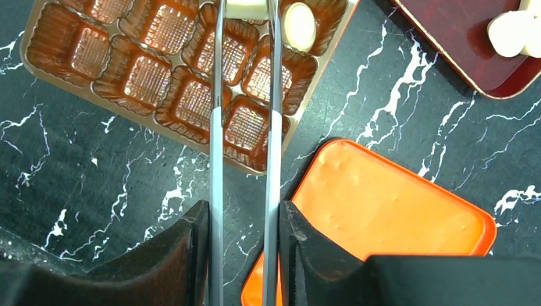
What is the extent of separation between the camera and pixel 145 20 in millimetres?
250

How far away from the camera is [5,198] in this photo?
285 millimetres

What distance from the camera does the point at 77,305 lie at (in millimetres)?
42

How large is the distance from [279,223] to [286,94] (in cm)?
15.9

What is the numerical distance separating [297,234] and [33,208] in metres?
0.288

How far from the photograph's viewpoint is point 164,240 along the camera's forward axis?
0.313ft

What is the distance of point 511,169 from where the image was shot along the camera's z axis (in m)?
0.317

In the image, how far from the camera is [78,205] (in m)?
0.291

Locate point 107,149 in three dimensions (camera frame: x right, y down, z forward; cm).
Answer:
(-14.0, -0.3, 28.6)

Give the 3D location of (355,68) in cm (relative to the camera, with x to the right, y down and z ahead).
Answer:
(7.2, -7.2, 29.3)

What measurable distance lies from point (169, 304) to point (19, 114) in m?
0.284

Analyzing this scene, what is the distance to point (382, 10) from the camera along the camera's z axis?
0.947ft

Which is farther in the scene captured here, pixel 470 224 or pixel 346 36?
pixel 470 224

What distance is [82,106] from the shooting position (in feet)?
0.918

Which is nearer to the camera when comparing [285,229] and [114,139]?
[285,229]

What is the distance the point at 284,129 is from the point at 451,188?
0.605 ft

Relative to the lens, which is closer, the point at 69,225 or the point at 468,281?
the point at 468,281

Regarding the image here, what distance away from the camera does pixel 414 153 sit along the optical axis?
12.12 inches

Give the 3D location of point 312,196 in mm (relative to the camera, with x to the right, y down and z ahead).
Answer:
(37, 39, 302)

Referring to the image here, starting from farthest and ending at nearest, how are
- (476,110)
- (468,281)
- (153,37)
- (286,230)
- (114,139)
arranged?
(476,110)
(114,139)
(153,37)
(286,230)
(468,281)

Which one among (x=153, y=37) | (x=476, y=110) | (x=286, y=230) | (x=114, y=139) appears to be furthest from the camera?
(x=476, y=110)

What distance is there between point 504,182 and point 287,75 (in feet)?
0.751

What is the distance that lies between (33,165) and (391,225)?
0.322m
